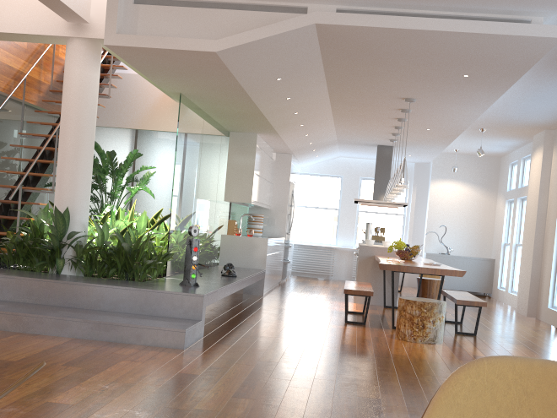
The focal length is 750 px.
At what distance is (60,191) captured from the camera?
23.1 ft

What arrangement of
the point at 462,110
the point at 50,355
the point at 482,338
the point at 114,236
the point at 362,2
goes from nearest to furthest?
the point at 50,355
the point at 362,2
the point at 114,236
the point at 482,338
the point at 462,110

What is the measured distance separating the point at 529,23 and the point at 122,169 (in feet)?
19.9

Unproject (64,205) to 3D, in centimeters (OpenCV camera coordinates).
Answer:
(-200, -3, 702)

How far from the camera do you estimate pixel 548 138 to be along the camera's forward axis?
426 inches

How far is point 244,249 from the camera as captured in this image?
34.6 ft

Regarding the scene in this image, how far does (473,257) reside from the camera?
14.4 metres

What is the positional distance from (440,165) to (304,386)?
35.3ft

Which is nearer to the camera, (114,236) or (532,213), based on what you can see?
(114,236)

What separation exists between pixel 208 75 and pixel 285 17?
1.13 metres

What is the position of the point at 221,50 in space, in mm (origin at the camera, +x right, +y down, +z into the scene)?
(-432, -1199, 5756)

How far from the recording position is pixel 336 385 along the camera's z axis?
477 centimetres

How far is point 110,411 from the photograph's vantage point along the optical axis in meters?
3.67

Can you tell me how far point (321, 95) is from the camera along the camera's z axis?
8.53 metres

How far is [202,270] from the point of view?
9.18 meters

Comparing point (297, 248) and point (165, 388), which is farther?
point (297, 248)

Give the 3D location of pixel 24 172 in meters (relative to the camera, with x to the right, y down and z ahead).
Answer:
(-2.85, -0.40, 8.43)

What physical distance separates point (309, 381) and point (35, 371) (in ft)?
9.68

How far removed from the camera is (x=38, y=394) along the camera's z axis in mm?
3884

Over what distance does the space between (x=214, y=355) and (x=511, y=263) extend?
28.1 ft

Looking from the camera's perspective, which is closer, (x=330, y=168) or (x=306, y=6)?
(x=306, y=6)

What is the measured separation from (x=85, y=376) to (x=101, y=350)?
90cm

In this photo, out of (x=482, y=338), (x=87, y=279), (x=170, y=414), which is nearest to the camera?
(x=170, y=414)
